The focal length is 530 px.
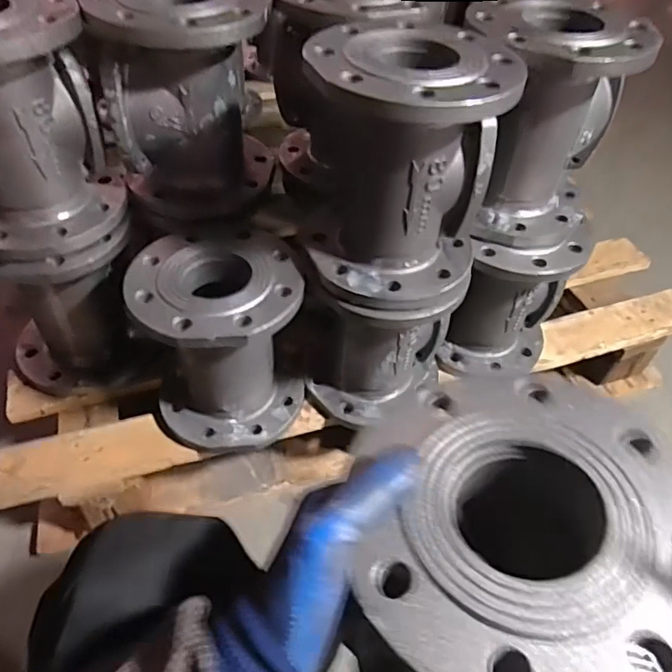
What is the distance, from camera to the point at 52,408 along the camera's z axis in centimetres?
74.1

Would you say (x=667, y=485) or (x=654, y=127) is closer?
(x=667, y=485)

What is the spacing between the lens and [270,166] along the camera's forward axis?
0.73 meters

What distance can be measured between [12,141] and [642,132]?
1903mm

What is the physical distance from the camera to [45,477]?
66.3cm

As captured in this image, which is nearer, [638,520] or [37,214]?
[638,520]

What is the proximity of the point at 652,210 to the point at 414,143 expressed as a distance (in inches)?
59.54

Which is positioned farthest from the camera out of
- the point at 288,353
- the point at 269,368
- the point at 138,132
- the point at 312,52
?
the point at 288,353

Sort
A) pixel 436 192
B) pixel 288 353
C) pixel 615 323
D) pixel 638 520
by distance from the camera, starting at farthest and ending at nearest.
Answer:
pixel 615 323, pixel 288 353, pixel 436 192, pixel 638 520

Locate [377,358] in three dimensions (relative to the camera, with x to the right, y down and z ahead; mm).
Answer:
(53, 29, 693)

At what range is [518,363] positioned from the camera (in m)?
0.82

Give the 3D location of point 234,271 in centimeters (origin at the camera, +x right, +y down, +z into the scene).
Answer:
(-12.5, -8.0, 66.0)

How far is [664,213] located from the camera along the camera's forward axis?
164.5cm

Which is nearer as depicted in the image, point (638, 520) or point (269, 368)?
point (638, 520)

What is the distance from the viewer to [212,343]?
1.800 feet

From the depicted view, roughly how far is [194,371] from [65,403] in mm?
237

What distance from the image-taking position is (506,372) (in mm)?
802

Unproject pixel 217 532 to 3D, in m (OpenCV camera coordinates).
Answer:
(-0.080, 0.131, 0.358)

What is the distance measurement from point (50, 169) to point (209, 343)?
26.3 cm

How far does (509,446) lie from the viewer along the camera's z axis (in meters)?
0.31

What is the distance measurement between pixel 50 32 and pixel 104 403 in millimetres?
466

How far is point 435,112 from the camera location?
425 mm

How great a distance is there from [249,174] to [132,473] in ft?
1.36
